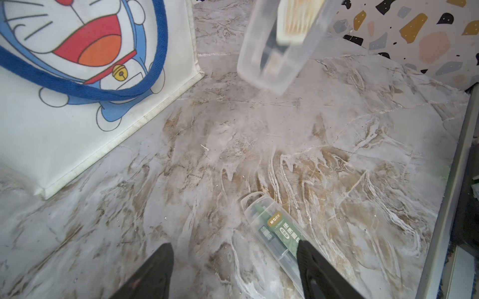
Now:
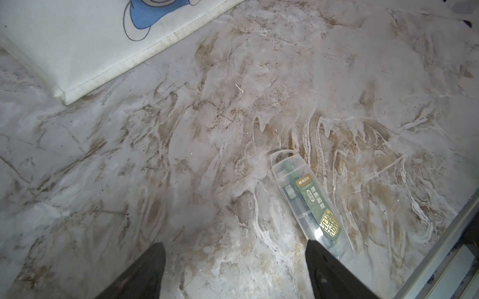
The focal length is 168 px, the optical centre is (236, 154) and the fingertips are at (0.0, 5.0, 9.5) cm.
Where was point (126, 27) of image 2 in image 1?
[99, 124]
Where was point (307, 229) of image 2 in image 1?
[290, 270]
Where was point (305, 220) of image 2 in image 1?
[285, 260]
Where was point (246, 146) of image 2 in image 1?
[217, 198]
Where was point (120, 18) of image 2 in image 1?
[93, 118]
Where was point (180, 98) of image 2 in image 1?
[152, 168]
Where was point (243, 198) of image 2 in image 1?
[221, 252]
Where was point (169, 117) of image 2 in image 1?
[142, 188]
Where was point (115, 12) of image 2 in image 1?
[88, 116]
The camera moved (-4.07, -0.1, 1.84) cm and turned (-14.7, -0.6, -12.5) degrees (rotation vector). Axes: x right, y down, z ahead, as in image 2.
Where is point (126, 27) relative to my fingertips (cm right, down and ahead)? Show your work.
In image 1: (99, 124)
Lens distortion: small
Without the rotation = (99, 124) rotated by (14.7, 0.6, 12.5) degrees = (103, 44)
Parallax in x = 103 − 126 = -23 px
Pixels from centre = 103 − 236 = -133 px
Depth = (focal length × move right − pixels from centre × move ahead) ÷ parallax = (168 × (-4.07) − (-133) × 1.84) ÷ (-23) = (-683.76 − (-244.72)) ÷ (-23) = -439.04 ÷ (-23) = 19.1 cm
Right of the camera ≈ -12.5 cm
Down from the camera ≈ -13.6 cm
From the fingertips = (right, down, depth) − fingertips = (-12.5, -13.6, 19.1) − (0.0, 5.0, 9.5) = (-12.5, -18.6, 9.6) cm
Would closing now pinch that exact spot? no
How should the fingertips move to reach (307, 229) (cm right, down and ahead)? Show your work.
In image 1: (290, 270)
Lens distortion: small
Without the rotation = (290, 270) rotated by (14.7, 0.6, 12.5) degrees = (266, 223)
Parallax in x = 266 − 307 = -41 px
Pixels from centre = 266 − 236 = 30 px
Depth = (focal length × move right − pixels from centre × move ahead) ÷ parallax = (168 × (-4.07) − 30 × 1.84) ÷ (-41) = (-683.76 − 55.2) ÷ (-41) = -738.96 ÷ (-41) = 18.0 cm
Right of the camera ≈ 7.6 cm
Down from the camera ≈ 7.5 cm
From the fingertips = (right, down, depth) − fingertips = (7.6, 7.5, 18.0) − (0.0, 5.0, 9.5) = (7.6, 2.5, 8.5) cm
Would closing now pinch that exact spot? no
